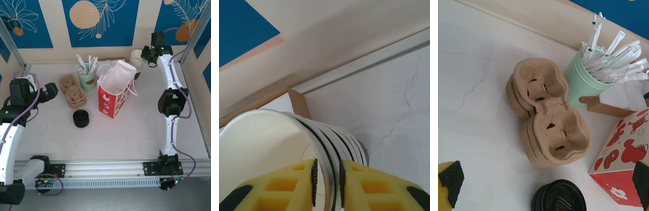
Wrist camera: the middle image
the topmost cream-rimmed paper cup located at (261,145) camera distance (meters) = 0.14
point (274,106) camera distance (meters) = 0.31
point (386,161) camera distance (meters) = 0.26
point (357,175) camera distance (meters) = 0.07
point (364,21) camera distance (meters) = 0.24
